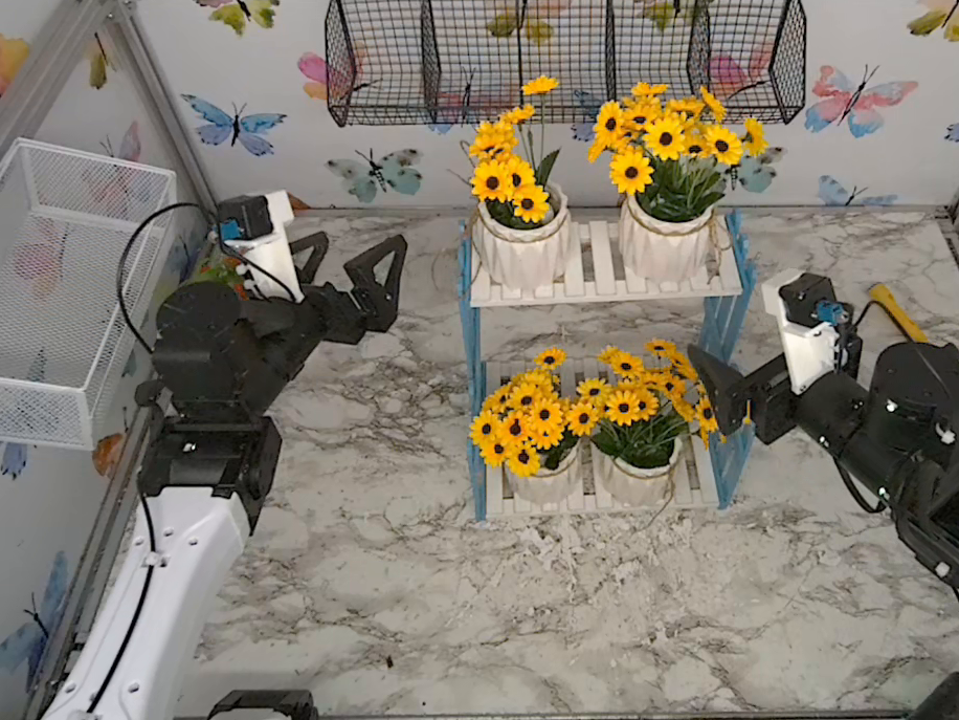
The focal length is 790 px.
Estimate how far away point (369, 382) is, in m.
1.039
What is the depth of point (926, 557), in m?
0.529
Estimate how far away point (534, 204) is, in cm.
68.0
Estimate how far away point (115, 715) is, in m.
0.417
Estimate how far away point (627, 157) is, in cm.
69.8
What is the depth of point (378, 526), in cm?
91.8
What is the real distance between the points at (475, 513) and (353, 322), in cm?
34.0
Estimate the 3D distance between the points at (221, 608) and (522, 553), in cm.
33.2
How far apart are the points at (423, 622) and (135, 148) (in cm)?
73.6
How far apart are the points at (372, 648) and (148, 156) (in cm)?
71.8
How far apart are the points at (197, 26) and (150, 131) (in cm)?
17.1
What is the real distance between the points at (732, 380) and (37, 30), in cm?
82.8
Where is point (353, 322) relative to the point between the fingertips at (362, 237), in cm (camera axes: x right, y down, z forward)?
0.8, 7.6, -6.8
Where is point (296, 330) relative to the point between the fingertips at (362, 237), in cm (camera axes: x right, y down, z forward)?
-3.3, 8.2, -8.9
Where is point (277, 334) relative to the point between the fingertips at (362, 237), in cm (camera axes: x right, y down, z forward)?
-4.4, 8.4, -10.0
